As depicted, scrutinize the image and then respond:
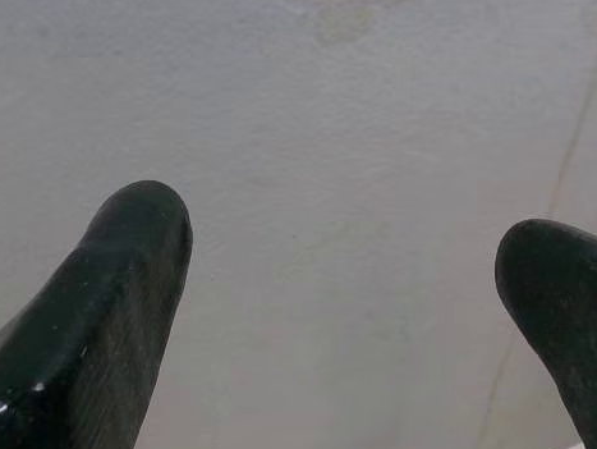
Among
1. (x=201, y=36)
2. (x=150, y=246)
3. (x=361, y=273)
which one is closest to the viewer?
(x=150, y=246)

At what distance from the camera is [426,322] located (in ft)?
1.700

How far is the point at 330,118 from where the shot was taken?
35.4 centimetres

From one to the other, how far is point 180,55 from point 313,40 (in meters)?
0.082

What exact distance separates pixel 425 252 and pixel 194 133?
9.33 inches

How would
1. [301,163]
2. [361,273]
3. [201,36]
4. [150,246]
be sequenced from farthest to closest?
1. [361,273]
2. [301,163]
3. [201,36]
4. [150,246]

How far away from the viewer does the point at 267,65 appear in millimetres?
318

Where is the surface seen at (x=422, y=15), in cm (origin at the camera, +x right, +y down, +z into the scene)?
(8.2, -13.7, 33.3)

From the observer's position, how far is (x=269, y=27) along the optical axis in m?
0.305

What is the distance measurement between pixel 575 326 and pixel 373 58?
288mm

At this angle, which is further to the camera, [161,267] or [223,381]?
[223,381]

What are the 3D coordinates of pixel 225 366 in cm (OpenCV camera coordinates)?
(-6.2, 12.0, 45.3)

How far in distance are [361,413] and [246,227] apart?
29.7cm

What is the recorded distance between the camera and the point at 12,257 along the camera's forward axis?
0.332 meters

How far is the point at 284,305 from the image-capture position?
1.438ft

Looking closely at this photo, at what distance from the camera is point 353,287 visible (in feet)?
1.493

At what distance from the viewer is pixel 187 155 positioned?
33.3 centimetres

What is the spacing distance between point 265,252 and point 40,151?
170 millimetres

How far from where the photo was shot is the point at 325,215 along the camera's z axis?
1.314ft

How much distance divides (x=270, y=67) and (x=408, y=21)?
9.7 centimetres

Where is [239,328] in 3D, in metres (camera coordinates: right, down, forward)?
(-0.048, 0.084, 0.435)

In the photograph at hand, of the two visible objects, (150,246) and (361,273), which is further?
(361,273)

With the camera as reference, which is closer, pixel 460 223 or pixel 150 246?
pixel 150 246
